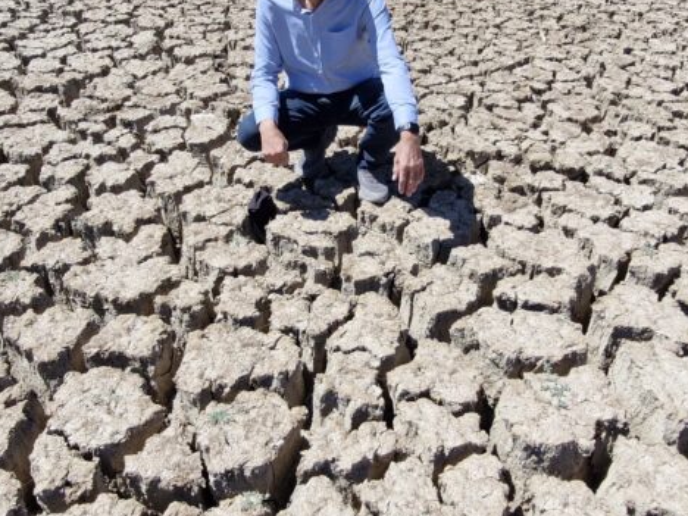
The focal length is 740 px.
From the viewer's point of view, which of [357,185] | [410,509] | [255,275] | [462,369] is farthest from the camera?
[357,185]

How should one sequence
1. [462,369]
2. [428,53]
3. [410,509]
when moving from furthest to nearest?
[428,53]
[462,369]
[410,509]

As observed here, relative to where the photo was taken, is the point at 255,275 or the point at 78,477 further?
the point at 255,275

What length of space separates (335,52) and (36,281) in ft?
4.35

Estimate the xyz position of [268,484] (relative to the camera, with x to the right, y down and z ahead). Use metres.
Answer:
(-0.17, 0.50, 1.65)

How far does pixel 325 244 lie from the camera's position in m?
2.40

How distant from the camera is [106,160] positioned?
298cm

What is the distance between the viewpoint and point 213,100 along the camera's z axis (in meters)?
3.54

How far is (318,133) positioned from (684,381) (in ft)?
5.47

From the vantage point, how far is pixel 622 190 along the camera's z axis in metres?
2.72

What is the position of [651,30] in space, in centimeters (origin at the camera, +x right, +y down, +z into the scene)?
(193, -144, 461)

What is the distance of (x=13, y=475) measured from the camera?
1.67 m

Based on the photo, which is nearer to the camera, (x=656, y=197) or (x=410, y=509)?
(x=410, y=509)

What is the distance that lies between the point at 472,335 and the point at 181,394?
790mm

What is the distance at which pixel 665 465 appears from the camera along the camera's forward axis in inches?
64.6

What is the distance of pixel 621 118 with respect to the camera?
11.0 ft

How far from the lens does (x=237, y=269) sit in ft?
7.60

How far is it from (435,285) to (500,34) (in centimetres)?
287

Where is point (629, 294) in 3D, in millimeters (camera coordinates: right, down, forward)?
(831, 104, 2167)

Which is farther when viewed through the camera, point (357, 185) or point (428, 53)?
point (428, 53)

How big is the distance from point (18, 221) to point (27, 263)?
264mm

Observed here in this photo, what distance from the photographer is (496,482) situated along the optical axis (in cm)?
160

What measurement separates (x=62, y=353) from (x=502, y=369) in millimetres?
1169
